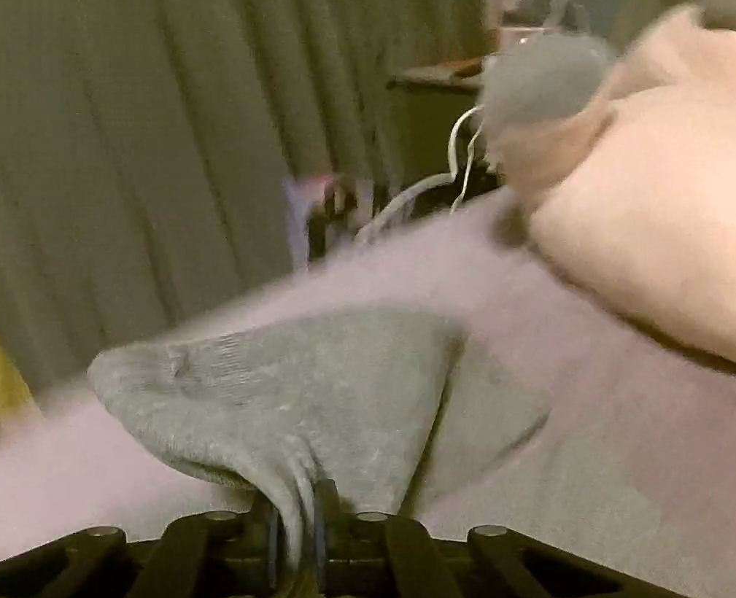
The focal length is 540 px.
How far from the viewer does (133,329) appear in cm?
100.1

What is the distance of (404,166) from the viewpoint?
1.18m

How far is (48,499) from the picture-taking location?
8.66 inches

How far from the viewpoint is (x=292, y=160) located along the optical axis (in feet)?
3.41

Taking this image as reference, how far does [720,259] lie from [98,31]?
92.4 cm

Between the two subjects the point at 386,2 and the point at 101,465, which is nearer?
the point at 101,465

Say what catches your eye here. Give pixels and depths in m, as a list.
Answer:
- lilac bed cover [615,424]: 0.242 m
- pink plush toy [673,213]: 0.260 m

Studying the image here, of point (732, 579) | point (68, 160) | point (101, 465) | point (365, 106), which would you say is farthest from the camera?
point (365, 106)

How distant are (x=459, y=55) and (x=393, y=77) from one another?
8.46 inches

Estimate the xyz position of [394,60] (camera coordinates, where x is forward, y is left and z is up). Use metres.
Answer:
(1.086, -0.068, 0.511)

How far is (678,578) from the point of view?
167mm

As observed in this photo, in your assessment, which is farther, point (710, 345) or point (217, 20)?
point (217, 20)

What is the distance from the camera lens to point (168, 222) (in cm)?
96.7

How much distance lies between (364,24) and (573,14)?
430 mm

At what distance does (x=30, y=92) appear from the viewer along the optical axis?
2.411 feet

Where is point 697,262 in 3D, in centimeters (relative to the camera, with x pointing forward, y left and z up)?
(25.0, -17.5, 2.4)

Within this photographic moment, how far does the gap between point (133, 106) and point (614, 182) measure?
82.6cm

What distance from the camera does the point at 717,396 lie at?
0.826ft
